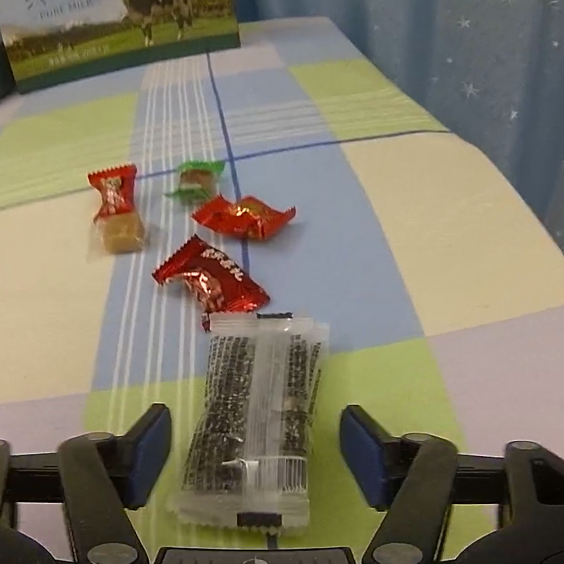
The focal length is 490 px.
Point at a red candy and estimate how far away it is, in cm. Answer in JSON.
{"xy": [246, 220], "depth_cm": 24.9}
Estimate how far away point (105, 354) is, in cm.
21.7
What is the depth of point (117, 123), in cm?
39.3
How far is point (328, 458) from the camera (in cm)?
17.2
